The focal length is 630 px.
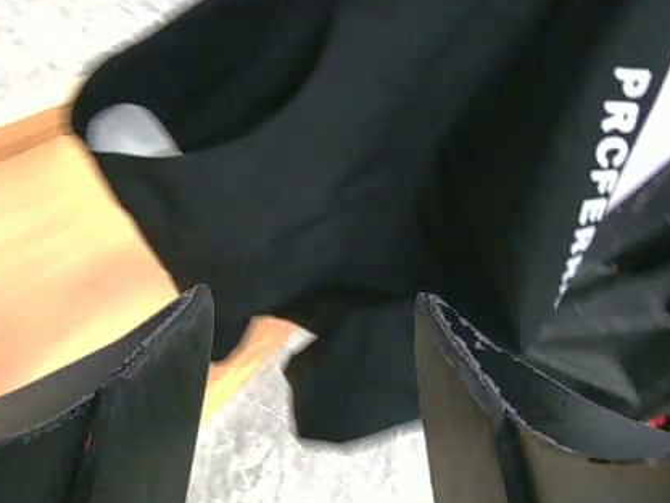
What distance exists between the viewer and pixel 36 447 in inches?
2.59

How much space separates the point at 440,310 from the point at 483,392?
0.044 meters

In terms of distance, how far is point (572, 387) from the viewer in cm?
20.3

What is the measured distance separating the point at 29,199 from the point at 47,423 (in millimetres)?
400

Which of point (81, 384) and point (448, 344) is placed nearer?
point (81, 384)

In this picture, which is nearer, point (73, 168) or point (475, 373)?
point (475, 373)

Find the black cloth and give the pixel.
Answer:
(405, 81)

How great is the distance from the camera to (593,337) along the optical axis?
0.197 meters

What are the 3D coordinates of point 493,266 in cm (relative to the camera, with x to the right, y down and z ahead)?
(4.7, 0.4, 18.6)

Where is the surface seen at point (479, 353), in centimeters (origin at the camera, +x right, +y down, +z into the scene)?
(2.4, 1.7, 10.4)

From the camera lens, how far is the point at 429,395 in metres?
0.129

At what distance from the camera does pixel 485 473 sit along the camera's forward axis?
8.1 cm

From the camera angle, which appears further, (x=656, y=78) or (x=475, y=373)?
(x=656, y=78)

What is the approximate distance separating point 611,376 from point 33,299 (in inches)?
13.47

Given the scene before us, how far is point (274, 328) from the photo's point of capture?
0.436 m

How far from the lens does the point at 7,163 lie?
43.0cm

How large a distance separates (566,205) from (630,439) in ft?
0.348

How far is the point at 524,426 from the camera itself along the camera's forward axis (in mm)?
74
